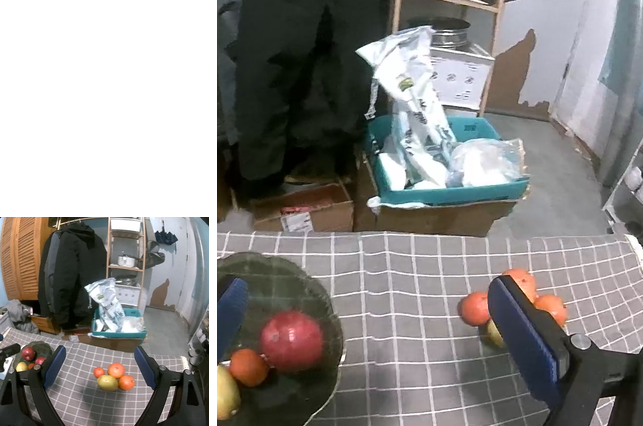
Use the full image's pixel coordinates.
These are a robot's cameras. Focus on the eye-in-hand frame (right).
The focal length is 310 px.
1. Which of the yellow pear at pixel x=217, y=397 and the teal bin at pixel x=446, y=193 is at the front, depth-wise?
the yellow pear
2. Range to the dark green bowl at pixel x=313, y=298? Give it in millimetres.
340 millimetres
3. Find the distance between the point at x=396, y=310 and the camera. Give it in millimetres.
371 millimetres
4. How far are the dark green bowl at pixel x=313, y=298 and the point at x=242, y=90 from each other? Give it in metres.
0.385 metres
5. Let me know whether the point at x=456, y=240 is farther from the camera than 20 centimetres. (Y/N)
Y
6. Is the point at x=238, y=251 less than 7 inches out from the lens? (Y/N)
N
